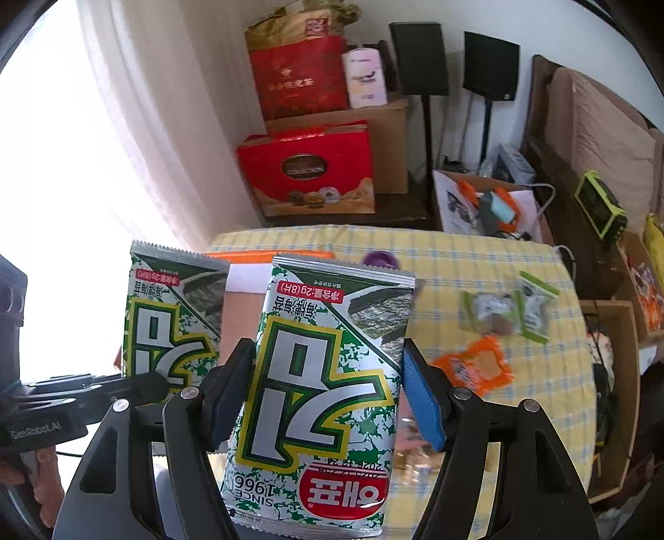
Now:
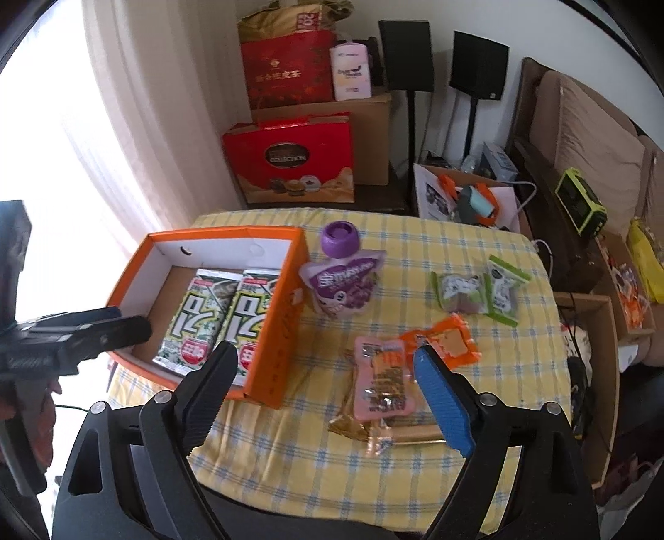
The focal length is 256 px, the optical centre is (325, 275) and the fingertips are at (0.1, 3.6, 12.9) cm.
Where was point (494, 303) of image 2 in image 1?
[526, 321]
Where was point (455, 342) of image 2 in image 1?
[489, 364]
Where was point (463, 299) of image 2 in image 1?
[497, 319]
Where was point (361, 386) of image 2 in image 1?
[400, 416]
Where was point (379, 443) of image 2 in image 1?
[416, 470]
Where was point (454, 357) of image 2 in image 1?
[488, 380]
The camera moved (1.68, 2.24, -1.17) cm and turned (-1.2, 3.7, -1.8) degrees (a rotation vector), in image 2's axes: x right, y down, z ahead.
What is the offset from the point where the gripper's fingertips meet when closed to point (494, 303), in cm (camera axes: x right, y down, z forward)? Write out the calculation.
Match in image 1: (526, 321)
Lens distortion: too large to triangulate
Depth by eye ~ 24.9 cm
Right of the camera ~ 19.5 cm
Down from the camera ~ 3.2 cm
Offset = (right, down, depth) - fingertips = (19.5, 3.2, 24.9) - (0.1, 3.6, 12.9) = (19.4, -0.4, 12.0) cm
Between the fingers? no
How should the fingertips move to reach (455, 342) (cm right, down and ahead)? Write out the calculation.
Match in image 1: (489, 364)
Lens distortion: too large to triangulate
Depth by eye ~ 23.6 cm
Right of the camera ~ 13.6 cm
Down from the camera ~ 6.9 cm
Offset = (right, down, depth) - fingertips = (13.6, 6.9, 23.6) - (0.1, 3.6, 12.9) = (13.5, 3.3, 10.7) cm
Between the fingers? no
